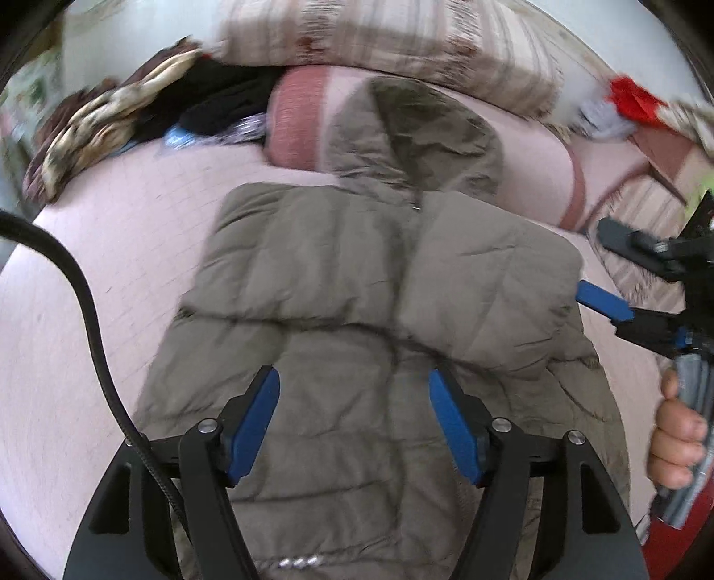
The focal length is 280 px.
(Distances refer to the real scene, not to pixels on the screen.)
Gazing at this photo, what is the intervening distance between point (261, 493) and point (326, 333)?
14.5 centimetres

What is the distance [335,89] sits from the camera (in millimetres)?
409

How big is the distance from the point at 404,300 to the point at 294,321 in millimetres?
98

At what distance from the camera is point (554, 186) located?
0.515 m

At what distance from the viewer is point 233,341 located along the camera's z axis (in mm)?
206

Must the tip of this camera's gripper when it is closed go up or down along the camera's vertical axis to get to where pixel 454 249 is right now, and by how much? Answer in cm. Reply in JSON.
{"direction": "up", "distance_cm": 7.6}

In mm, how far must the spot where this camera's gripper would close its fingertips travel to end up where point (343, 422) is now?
84

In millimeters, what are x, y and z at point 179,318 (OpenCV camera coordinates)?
(-163, 19, 216)

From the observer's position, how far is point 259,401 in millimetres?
92

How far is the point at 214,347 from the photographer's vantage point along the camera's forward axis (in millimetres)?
198

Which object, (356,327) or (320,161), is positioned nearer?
(356,327)

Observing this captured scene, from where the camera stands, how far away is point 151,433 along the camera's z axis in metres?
0.141

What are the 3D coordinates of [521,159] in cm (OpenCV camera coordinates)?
(37.7, -31.4, 48.2)

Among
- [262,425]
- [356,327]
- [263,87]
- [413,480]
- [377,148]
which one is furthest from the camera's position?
[263,87]

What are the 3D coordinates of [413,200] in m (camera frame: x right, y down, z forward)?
(0.088, -0.148, 0.393)

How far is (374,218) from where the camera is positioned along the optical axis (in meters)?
0.283

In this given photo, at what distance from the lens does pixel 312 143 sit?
0.458 metres

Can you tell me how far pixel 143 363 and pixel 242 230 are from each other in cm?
17.0

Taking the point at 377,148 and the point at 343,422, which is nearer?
the point at 343,422

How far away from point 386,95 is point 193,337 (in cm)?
40.8

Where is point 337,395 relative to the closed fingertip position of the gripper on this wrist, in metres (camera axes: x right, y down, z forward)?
(-0.014, 0.041, 0.073)

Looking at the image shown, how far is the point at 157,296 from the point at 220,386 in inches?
6.07

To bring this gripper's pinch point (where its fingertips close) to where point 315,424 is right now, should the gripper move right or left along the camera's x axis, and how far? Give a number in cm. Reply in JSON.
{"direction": "left", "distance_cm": 3.0}

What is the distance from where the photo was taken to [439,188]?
0.411 meters

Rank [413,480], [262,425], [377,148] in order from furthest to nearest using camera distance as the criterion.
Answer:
[377,148]
[413,480]
[262,425]

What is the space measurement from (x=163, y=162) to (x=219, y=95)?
0.207m
